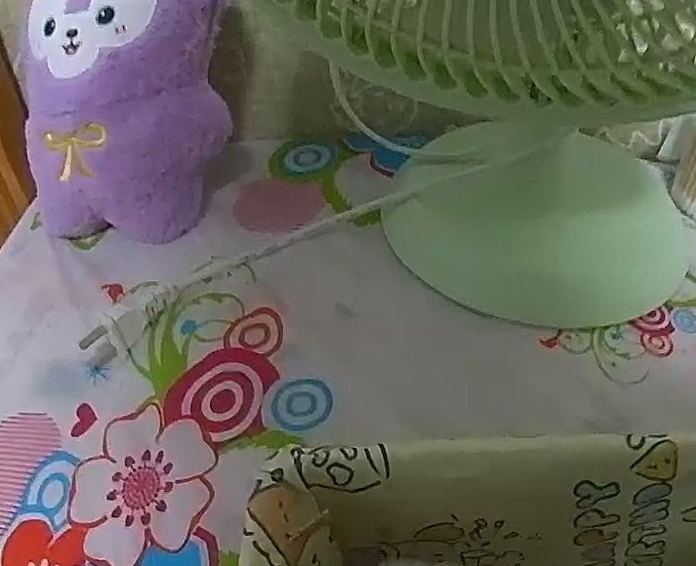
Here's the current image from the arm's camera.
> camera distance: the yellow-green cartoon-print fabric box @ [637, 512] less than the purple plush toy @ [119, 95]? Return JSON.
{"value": true}
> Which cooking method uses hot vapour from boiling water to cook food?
Steaming
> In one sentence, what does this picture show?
A pale green fan with its plug lying loose, a purple plush toy and a cartoon-printed box-like item sit on a colourful flowered tablecloth.
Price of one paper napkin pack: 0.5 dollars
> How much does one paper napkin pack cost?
0.5 dollars
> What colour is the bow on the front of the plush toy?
Gold or yellow
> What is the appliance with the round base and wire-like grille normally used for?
It is used to blow air and keep people cool.
